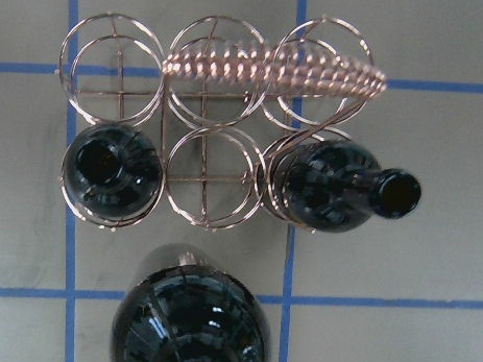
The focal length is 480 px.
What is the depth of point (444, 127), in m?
0.52
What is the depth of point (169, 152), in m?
0.51
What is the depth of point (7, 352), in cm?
53.5
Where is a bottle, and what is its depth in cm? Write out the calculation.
Location: (330, 185)
Edges: (336, 141), (354, 228)
Span in pixels = sqrt((354 - 336)^2 + (228 - 141)^2) = 89 px
Actual span ≈ 6.4 cm
Depth = focal length * actual span / span in pixels = 480 * 6.4 / 89 = 34.5 cm
